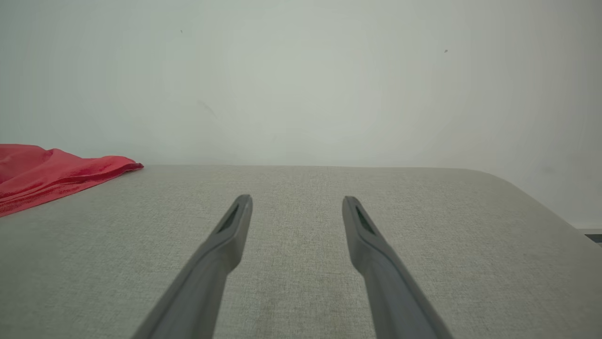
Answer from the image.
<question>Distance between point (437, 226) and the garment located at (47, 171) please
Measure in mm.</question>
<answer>552</answer>
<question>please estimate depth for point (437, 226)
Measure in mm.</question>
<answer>261</answer>
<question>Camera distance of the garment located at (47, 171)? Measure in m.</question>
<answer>0.343</answer>
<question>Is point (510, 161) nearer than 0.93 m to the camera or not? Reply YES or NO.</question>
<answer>YES</answer>
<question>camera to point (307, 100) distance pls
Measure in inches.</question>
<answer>20.8</answer>
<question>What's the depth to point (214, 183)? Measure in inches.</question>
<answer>13.6</answer>
